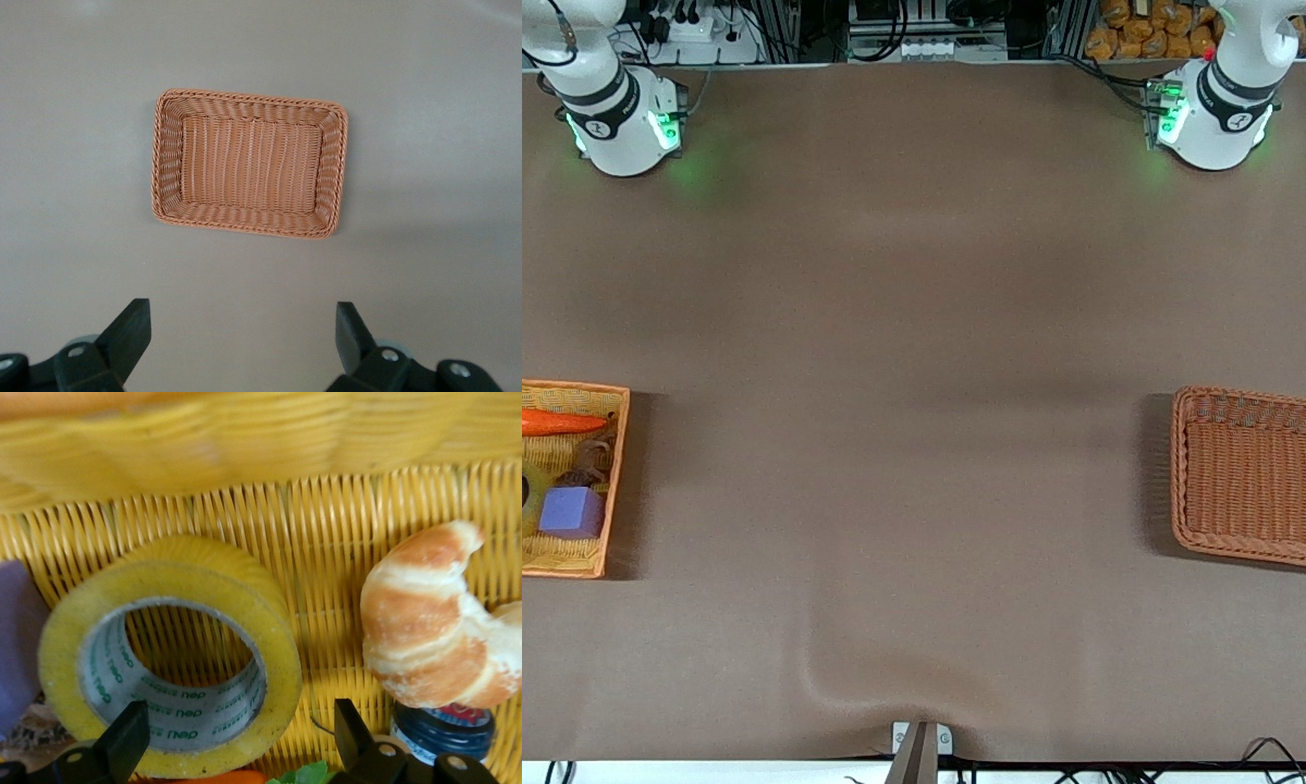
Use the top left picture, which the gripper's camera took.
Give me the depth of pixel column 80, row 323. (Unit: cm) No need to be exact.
About 68 centimeters from the camera.
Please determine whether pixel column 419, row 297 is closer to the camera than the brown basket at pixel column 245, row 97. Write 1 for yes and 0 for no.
0
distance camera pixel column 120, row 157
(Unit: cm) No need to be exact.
Its depth is about 63 centimeters.
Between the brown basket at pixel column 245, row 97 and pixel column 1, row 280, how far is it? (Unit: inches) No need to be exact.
Straight line: 26 inches.
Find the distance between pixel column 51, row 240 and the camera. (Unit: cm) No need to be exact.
I'd estimate 66 centimeters.
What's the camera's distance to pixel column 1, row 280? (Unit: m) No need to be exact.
Depth: 0.67 meters.
